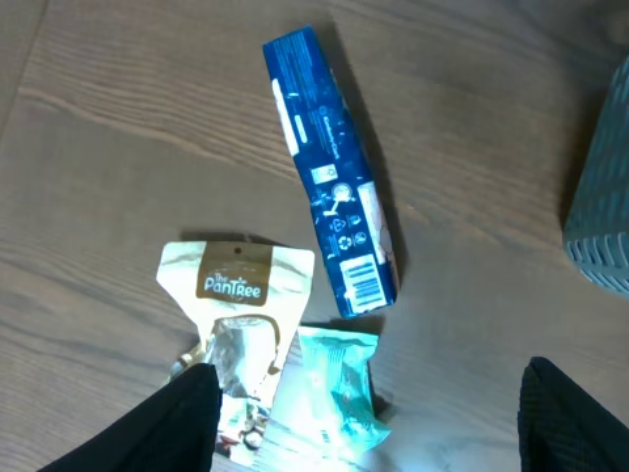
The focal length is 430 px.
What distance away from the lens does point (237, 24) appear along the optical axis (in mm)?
488

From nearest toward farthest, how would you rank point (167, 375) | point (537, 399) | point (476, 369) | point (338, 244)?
1. point (537, 399)
2. point (338, 244)
3. point (476, 369)
4. point (167, 375)

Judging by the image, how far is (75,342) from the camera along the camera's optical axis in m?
0.50

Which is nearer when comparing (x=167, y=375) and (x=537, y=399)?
(x=537, y=399)

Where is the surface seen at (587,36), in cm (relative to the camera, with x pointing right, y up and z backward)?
(28.0, 20.5, -41.9)

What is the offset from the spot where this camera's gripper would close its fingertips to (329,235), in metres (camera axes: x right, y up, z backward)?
(0.010, 0.034, -0.287)

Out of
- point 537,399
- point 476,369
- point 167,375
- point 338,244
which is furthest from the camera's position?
point 167,375

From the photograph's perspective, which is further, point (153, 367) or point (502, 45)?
point (153, 367)

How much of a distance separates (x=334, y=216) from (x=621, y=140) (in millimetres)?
227

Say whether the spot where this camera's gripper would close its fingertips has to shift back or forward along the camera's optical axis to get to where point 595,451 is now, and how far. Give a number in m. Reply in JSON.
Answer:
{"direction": "back", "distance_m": 0.038}

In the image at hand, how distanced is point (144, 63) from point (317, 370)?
398 millimetres

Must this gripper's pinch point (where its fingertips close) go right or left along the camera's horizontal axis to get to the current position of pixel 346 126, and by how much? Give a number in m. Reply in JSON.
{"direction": "right", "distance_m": 0.026}

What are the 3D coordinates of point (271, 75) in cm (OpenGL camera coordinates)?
(-4.0, 15.0, -40.1)

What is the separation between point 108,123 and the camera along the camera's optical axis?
1.664ft

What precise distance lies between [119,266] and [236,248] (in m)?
0.15

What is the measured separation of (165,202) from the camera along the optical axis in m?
0.49

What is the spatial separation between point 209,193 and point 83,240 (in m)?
0.16

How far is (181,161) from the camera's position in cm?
48.8

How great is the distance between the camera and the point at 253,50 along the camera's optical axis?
1.581 ft

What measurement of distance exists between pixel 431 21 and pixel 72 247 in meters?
0.48

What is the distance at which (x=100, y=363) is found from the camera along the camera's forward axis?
48.9 centimetres

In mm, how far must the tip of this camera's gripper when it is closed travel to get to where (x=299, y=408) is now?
381

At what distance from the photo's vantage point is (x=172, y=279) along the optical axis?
0.43 metres

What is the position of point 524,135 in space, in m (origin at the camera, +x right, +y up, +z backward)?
(0.215, 0.103, -0.424)

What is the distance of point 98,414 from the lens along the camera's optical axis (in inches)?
19.13

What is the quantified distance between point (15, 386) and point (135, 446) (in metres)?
0.57

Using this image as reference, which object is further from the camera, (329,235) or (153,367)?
(153,367)
